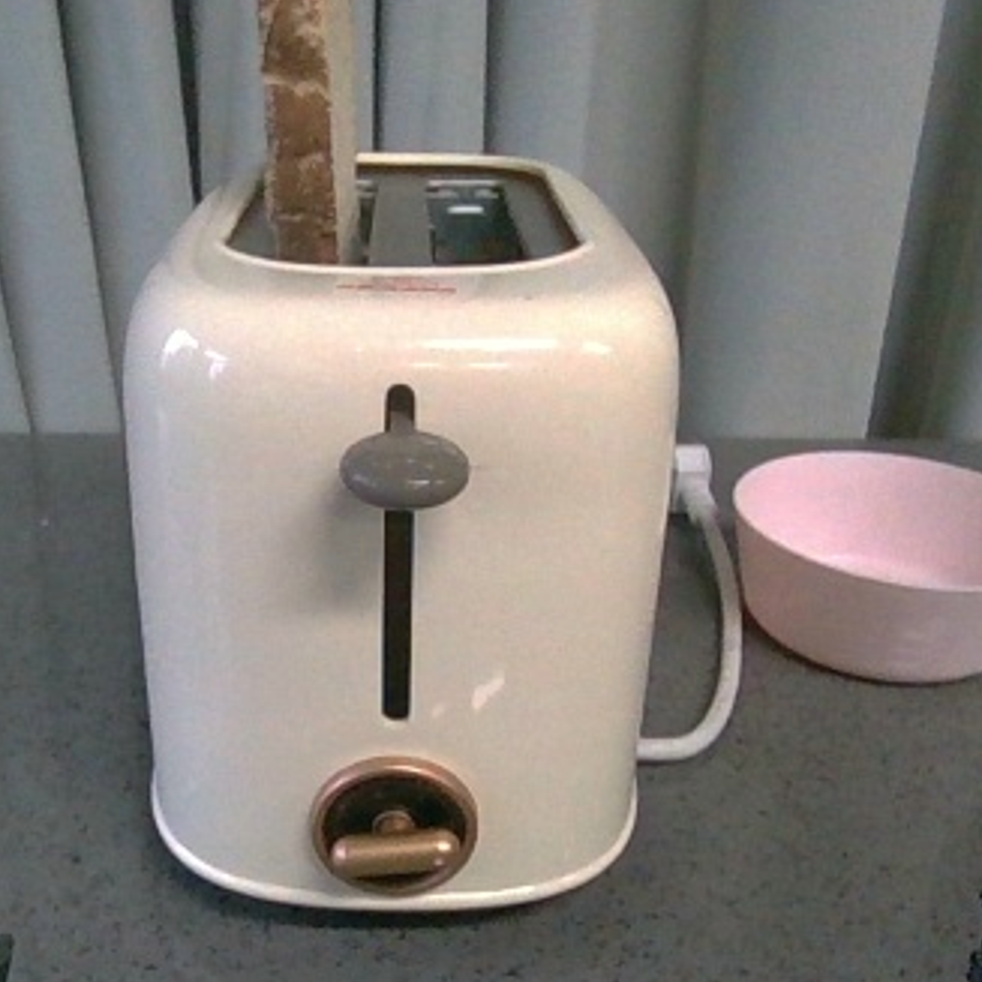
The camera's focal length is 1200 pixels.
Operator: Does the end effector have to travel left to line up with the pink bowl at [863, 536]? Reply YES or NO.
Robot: NO
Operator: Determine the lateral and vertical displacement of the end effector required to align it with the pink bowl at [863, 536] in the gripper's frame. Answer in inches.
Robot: 7.7 in right; 5.5 in down
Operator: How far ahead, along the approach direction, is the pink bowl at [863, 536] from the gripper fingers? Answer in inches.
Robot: 14.2 in
